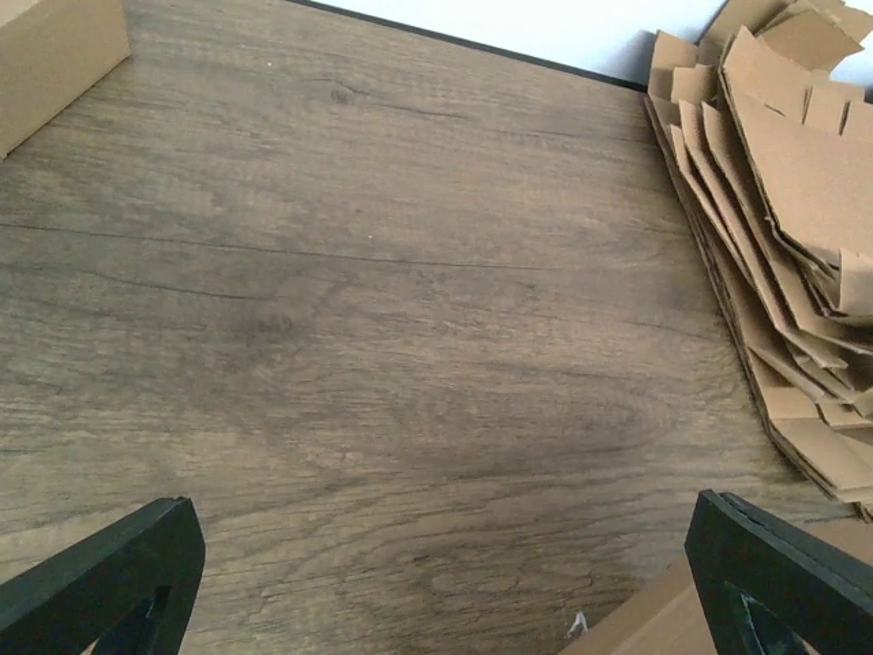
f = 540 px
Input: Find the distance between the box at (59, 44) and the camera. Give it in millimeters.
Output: About 278 millimeters
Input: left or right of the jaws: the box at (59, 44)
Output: Left
